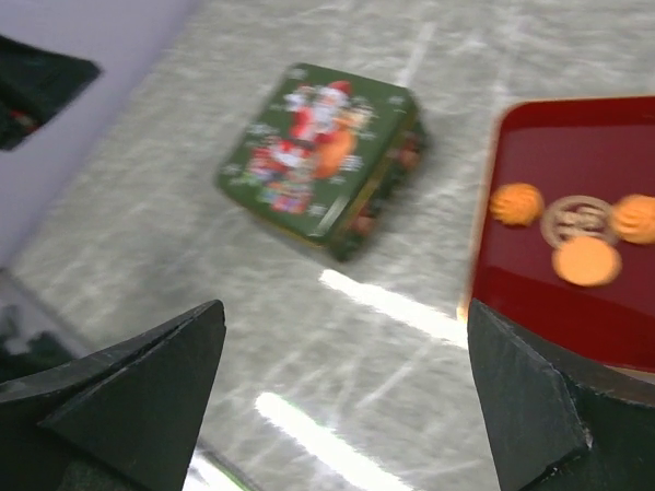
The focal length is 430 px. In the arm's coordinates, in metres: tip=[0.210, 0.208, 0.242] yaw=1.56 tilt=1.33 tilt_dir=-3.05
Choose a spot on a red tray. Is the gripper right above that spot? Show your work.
Red tray: at (606, 150)
Going straight down, the gripper lands at: (464, 397)
Error right in the image ≈ 0.145 m
Error up in the image ≈ 0.204 m
Image right, in the arm's axes = (cos(yaw), sin(yaw)) = (cos(1.56), sin(1.56)) = (0.011, 1.000)
Image up, in the arm's axes = (-sin(yaw), cos(yaw)) = (-1.000, 0.011)
Move = error right × image right + error up × image up = 0.145 × (0.011, 1.000) + 0.204 × (-1.000, 0.011) = (-0.202, 0.147) m
New position = tip + move = (0.210, 0.208) + (-0.202, 0.147) = (0.008, 0.355) m
Length of the move = √((-0.202)² + 0.147²) = 0.250 m
Lined up (within 0.02 m)? 0.250 ≥ 0.02, so no
